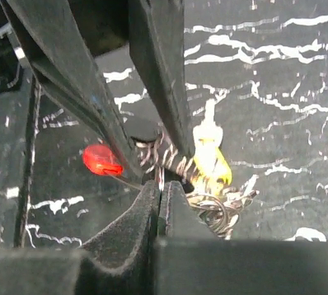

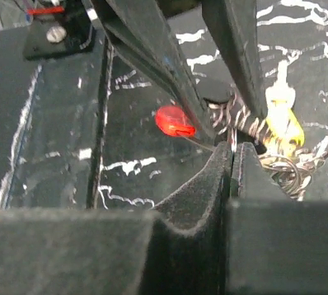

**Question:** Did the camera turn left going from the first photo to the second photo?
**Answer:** Yes

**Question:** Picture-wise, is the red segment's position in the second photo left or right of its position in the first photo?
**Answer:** Right

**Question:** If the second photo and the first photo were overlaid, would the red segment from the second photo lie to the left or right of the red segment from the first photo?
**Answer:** Right

